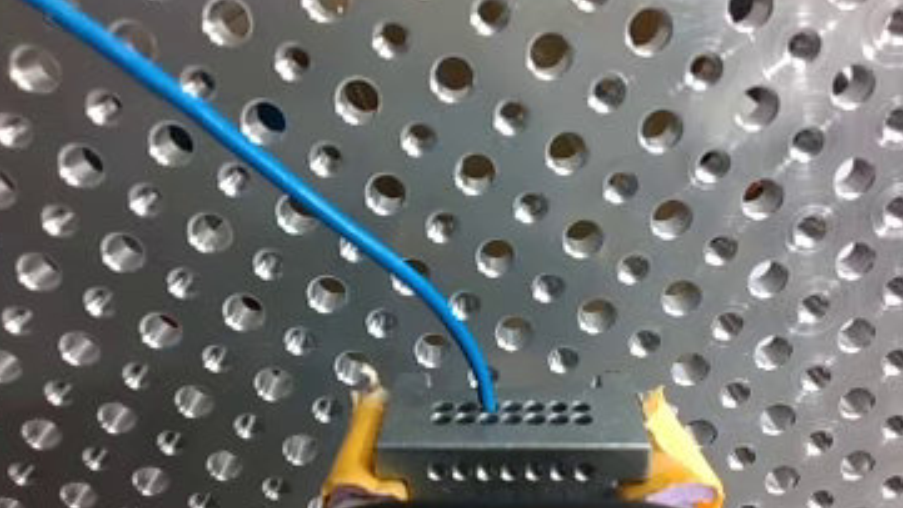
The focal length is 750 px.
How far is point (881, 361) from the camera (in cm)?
18.8
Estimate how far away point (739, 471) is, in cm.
20.1
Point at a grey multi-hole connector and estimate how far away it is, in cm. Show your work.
Position in the image: (561, 446)
Edge pixels: (378, 437), (646, 437)
Span in the image = 646 - 378 = 268 px
True span: about 4.1 cm
Distance from the camera = focal length * true span / span in the image = 750 * 4.1 / 268 = 11.5 cm
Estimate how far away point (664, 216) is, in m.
0.176
